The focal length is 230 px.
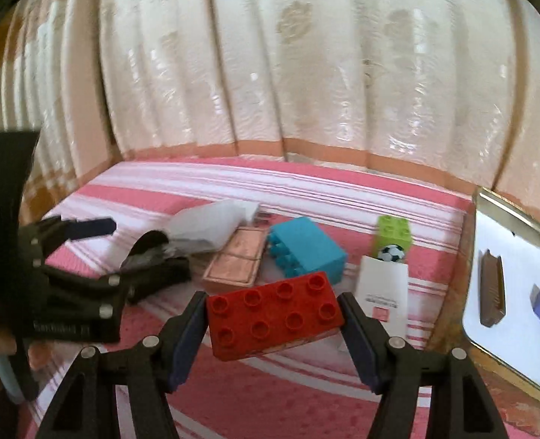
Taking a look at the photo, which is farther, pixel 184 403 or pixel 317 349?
pixel 317 349

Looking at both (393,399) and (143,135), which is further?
(143,135)

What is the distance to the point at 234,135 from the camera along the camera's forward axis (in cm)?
42.5

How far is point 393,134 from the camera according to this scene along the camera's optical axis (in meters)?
0.33

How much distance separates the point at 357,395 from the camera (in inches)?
4.17

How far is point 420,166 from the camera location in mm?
335

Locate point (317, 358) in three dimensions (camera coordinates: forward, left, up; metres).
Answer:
(0.132, -0.032, -0.092)

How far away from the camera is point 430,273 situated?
184 mm

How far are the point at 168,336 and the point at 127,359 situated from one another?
0.02 m

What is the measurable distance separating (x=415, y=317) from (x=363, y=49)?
14.53 inches

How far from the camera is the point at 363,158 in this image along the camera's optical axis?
368mm

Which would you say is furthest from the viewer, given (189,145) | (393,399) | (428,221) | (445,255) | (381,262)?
(189,145)

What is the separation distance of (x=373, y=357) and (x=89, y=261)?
0.31 m

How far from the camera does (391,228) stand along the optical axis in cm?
18.3

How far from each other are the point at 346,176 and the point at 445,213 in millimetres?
172

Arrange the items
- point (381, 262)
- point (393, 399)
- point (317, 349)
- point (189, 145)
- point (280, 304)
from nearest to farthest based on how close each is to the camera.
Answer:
1. point (393, 399)
2. point (280, 304)
3. point (317, 349)
4. point (381, 262)
5. point (189, 145)

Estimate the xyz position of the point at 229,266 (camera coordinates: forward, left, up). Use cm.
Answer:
(18.6, 3.3, -3.8)

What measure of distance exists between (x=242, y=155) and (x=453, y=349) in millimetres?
440

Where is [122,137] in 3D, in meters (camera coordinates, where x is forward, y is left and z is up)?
(0.520, 0.409, 0.234)

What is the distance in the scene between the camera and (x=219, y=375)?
124 mm

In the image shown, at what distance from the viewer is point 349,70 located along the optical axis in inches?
11.11

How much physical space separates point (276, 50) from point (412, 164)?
311mm
